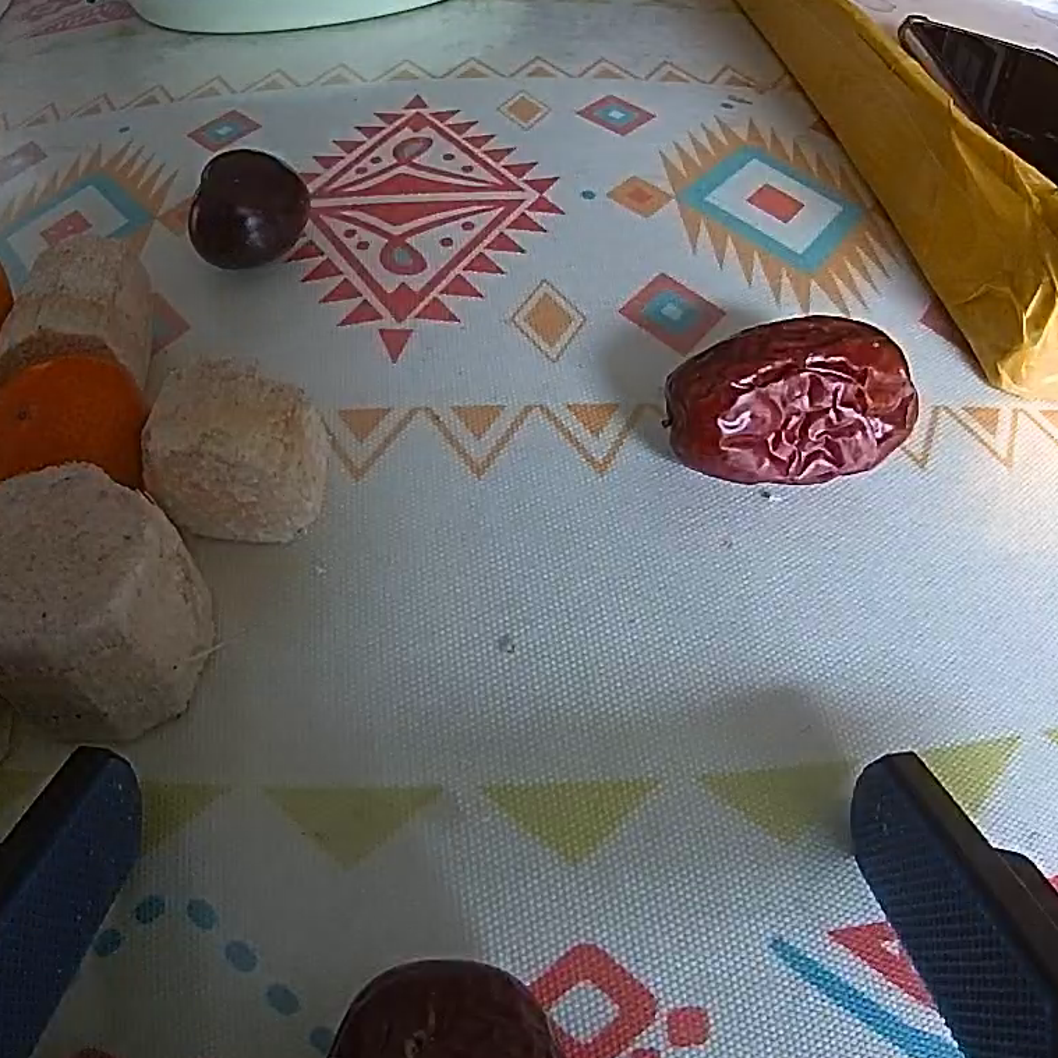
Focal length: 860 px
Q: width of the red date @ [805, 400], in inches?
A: 1.1
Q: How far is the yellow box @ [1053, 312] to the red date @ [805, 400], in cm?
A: 6.3
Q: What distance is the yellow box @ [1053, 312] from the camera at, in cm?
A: 13.8
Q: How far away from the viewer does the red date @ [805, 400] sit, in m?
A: 0.130
